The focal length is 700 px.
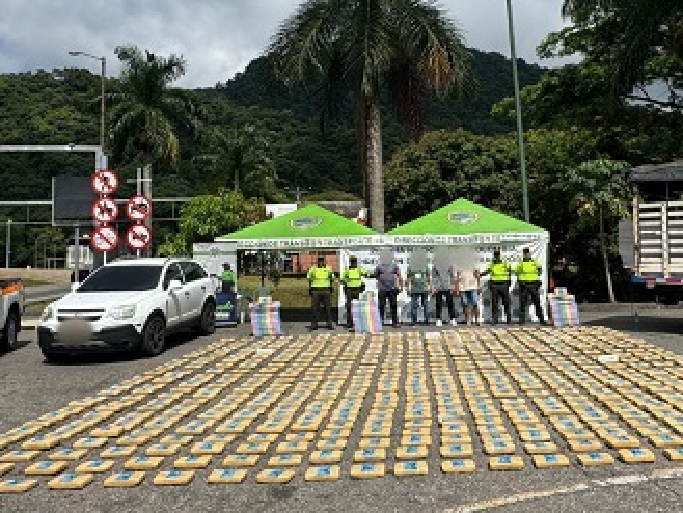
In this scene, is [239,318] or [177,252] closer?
[239,318]

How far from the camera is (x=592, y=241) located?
2190cm

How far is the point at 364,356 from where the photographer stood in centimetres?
1132

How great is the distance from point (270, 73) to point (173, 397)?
12729 mm

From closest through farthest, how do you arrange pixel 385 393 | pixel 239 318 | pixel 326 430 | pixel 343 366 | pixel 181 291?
pixel 326 430 → pixel 385 393 → pixel 343 366 → pixel 181 291 → pixel 239 318

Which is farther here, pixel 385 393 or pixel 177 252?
pixel 177 252

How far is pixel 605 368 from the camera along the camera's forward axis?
935cm

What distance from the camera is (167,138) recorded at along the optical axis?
3455 cm

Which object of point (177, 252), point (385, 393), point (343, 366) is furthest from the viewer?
point (177, 252)

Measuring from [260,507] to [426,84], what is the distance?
15529mm

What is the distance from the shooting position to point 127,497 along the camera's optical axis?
5.38 metres

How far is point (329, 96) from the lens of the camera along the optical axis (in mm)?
19805

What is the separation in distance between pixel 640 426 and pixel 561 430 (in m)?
0.74

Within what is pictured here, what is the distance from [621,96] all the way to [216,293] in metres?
12.6

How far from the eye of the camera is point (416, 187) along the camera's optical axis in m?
30.1

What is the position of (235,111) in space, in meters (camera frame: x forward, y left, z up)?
(70.42, 10.24, 14.44)

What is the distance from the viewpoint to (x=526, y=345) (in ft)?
38.2

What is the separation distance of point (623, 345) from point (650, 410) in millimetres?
4545

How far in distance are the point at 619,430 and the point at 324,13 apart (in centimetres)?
1522

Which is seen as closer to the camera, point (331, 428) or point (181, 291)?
point (331, 428)

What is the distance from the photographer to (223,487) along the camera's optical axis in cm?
548

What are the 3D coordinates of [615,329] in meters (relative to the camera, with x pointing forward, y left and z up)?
(13.97, -5.64, -1.50)

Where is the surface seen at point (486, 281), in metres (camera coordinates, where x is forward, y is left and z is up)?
(15.41, -3.26, -0.55)
